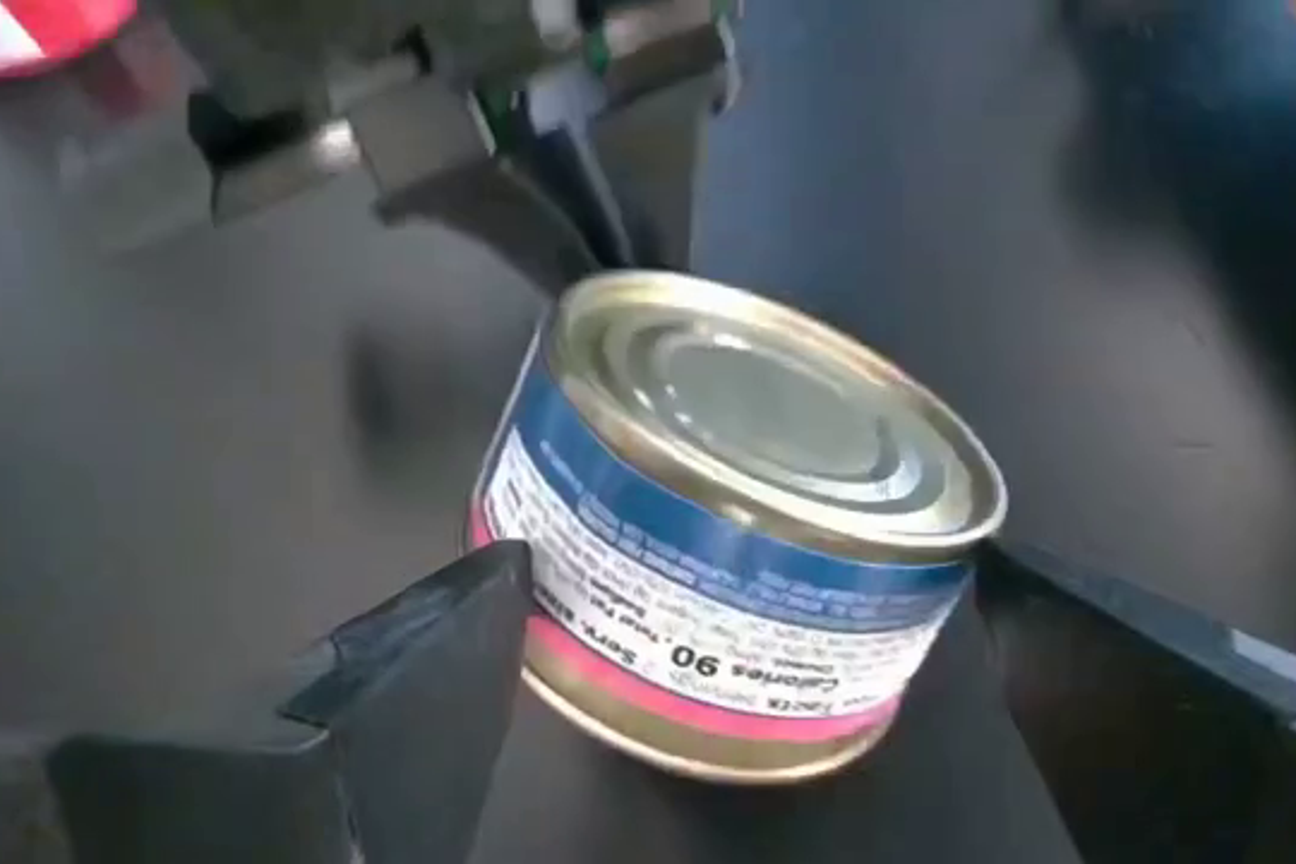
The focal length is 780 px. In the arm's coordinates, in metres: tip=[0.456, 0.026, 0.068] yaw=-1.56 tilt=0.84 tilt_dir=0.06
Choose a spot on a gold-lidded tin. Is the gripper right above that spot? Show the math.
Gold-lidded tin: at (747, 490)
Going straight down, the gripper lands at: (764, 566)
Gap right in the picture ≈ -0.003 m
Gap up in the picture ≈ 0.003 m
Picture right, in the arm's axes = (cos(yaw), sin(yaw)) = (cos(-1.56), sin(-1.56)) = (0.011, -1.000)
Picture up, in the arm's axes = (-sin(yaw), cos(yaw)) = (1.000, 0.011)
Move = gap right · picture right + gap up · picture up = -0.003 · (0.011, -1.000) + 0.003 · (1.000, 0.011) = (0.003, 0.003) m
Target = tip + move = (0.456, 0.026) + (0.003, 0.003) = (0.459, 0.029) m
Distance to move = √(0.003² + 0.003²) = 0.004 m
Lined up (within 0.02 m)? 0.004 < 0.02, so yes
